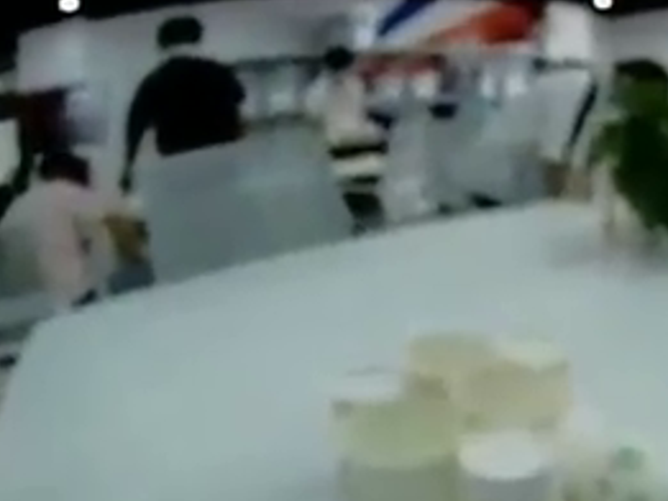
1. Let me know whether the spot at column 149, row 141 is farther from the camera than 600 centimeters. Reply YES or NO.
NO
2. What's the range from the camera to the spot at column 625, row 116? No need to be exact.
It's about 76 centimeters away.
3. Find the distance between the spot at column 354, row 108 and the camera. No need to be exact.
The camera is 415 centimeters from the spot at column 354, row 108.
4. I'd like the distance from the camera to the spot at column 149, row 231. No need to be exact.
111 centimeters from the camera.
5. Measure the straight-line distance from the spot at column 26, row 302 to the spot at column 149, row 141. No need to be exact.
Roughly 94 centimeters.
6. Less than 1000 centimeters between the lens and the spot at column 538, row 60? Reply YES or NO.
YES
